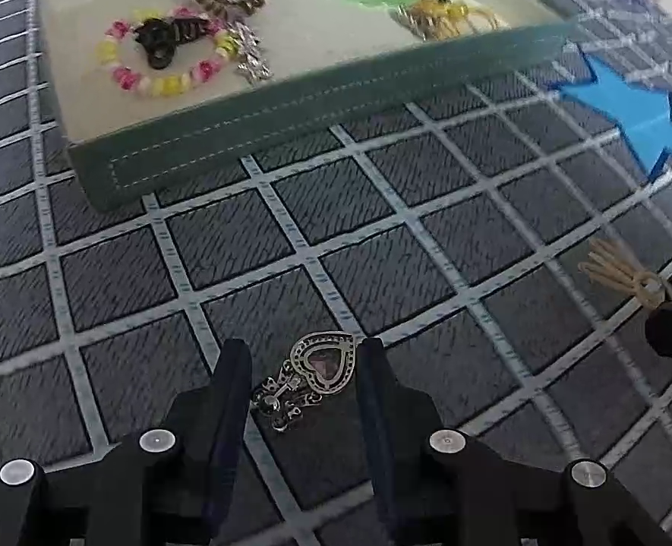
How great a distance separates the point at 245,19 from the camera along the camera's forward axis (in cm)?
23.6

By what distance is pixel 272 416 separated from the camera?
0.432 feet

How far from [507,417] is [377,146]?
12.1 cm

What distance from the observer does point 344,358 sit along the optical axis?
0.463 feet

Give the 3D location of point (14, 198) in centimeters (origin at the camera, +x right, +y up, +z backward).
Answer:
(-13.3, 2.8, -15.9)

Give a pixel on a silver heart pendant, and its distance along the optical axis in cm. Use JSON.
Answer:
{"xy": [326, 367], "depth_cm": 13.9}

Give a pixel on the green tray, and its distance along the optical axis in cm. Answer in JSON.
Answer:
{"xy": [299, 108], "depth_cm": 17.6}

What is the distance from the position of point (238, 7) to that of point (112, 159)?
13.9 centimetres

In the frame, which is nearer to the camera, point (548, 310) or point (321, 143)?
point (548, 310)

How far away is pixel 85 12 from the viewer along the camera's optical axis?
9.29 inches

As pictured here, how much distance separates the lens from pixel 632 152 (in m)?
0.221

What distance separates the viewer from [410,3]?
0.258 metres

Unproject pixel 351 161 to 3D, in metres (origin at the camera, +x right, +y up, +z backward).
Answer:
(0.007, 0.046, -0.189)

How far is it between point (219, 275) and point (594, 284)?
14.5 centimetres

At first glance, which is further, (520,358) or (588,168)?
(588,168)

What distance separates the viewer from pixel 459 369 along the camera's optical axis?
14.5cm

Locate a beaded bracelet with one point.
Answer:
[162,71]

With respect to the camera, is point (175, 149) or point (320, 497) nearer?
point (320, 497)

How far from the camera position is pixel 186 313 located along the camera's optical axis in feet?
0.476

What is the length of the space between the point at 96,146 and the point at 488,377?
150mm
